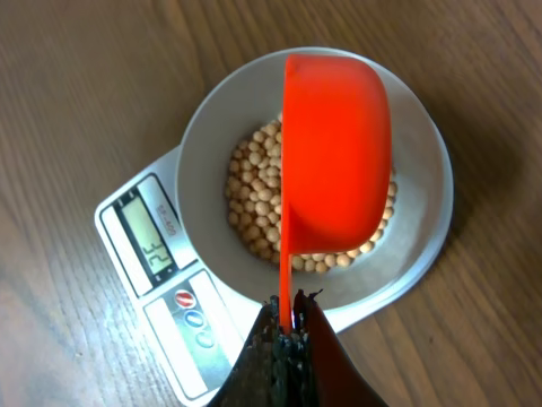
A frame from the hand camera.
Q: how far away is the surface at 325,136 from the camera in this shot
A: 94 millimetres
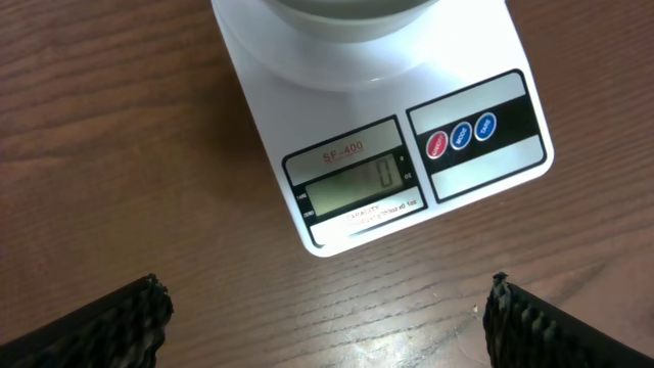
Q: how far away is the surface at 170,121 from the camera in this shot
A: 203 millimetres
